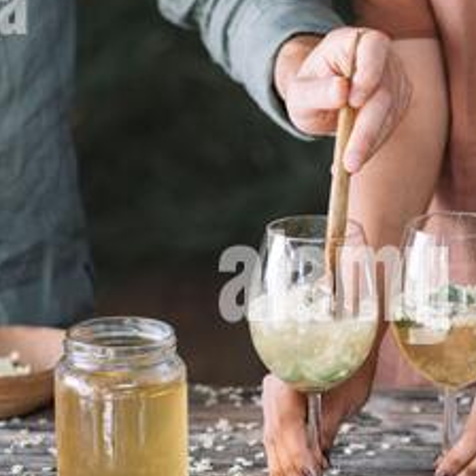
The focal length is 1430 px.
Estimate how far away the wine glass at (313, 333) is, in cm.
147.1
